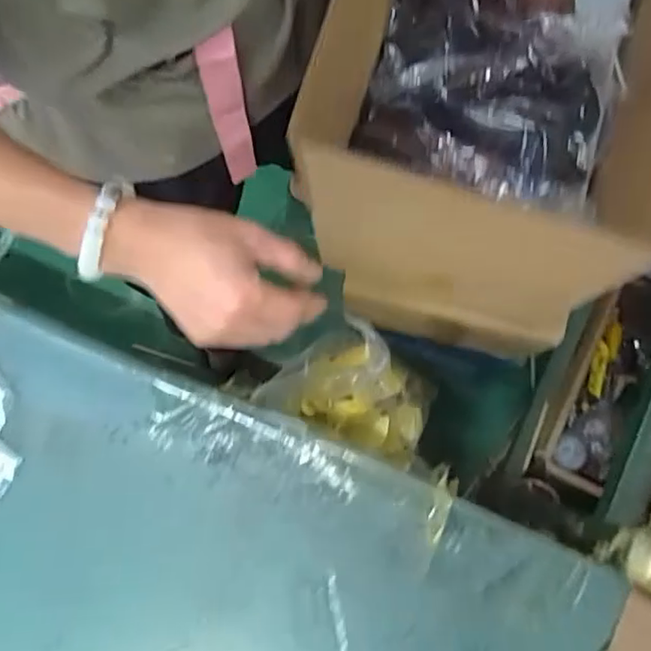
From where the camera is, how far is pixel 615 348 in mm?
1320

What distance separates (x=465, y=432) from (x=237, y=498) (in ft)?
2.572

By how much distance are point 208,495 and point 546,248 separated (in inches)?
18.23

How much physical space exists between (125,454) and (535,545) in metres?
0.451

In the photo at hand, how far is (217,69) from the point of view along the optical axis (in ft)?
1.589

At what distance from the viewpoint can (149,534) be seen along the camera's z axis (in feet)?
2.109

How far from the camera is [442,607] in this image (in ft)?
2.063

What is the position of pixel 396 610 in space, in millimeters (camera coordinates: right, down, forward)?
(75, 300, 624)

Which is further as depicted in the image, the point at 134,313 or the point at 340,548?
the point at 134,313

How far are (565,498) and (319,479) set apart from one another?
0.639 m

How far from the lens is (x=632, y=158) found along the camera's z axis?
0.584m

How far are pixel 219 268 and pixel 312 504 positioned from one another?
357 millimetres

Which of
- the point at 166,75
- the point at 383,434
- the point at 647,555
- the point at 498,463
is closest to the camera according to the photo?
the point at 166,75

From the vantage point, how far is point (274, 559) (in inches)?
25.01

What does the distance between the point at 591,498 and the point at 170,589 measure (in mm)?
760

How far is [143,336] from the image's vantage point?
1390 mm

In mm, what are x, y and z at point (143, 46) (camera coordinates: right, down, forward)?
(-134, -206, 445)

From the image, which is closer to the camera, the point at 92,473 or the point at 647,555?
the point at 647,555

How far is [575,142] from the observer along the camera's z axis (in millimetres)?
668

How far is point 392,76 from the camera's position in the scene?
70.7cm

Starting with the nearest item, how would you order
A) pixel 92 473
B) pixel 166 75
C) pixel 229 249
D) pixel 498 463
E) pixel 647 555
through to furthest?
pixel 229 249
pixel 166 75
pixel 647 555
pixel 92 473
pixel 498 463

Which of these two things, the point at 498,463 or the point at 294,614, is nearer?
the point at 294,614

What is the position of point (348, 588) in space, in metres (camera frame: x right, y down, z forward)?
(0.025, 0.277, 0.626)
